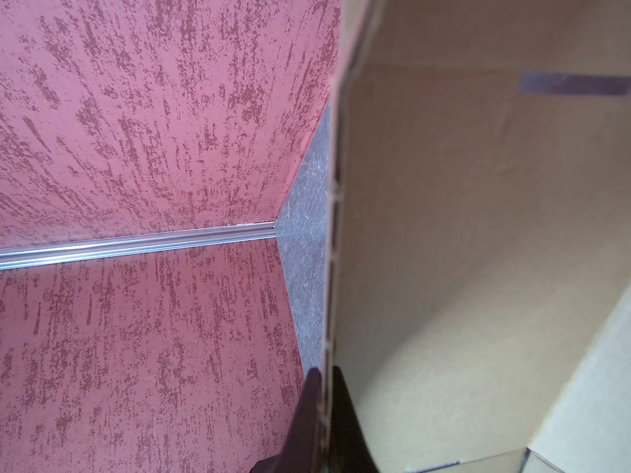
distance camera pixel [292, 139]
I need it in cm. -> around 50.2 centimeters
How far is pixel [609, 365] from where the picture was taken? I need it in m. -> around 0.139 meters
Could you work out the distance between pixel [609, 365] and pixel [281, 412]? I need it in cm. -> around 66.6 centimeters
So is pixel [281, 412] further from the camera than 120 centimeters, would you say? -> no
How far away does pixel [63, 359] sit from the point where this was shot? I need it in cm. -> around 57.4 centimeters
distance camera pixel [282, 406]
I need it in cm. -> around 66.9 centimeters
